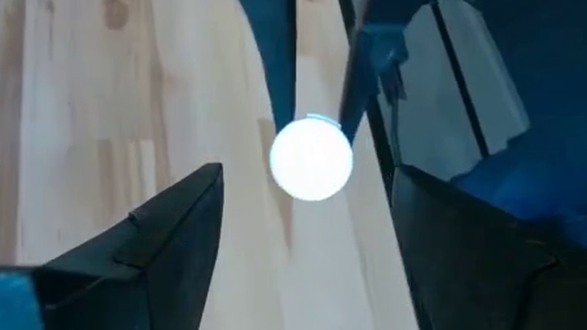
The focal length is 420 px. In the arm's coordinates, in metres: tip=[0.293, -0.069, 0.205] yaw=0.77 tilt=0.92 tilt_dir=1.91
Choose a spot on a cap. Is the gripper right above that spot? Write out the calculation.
Cap: pixel (311, 157)
Going straight down, the gripper lands at: (134, 269)
Error right in the picture ≈ 0.009 m
Error up in the picture ≈ 0.015 m
Picture right, in the arm's axes = (cos(yaw), sin(yaw)) = (cos(0.77), sin(0.77)) = (0.718, 0.696)
Picture up, in the arm's axes = (-sin(yaw), cos(yaw)) = (-0.696, 0.718)
Move = error right × picture right + error up × picture up = 0.009 × (0.718, 0.696) + 0.015 × (-0.696, 0.718) = (-0.004, 0.017) m
Goal = tip + move = (0.293, -0.069) + (-0.004, 0.017) = (0.289, -0.052) m
Distance to move = √((-0.004)² + 0.017²) = 0.017 m
Lined up (within 0.02 m)? 0.017 < 0.02, so yes
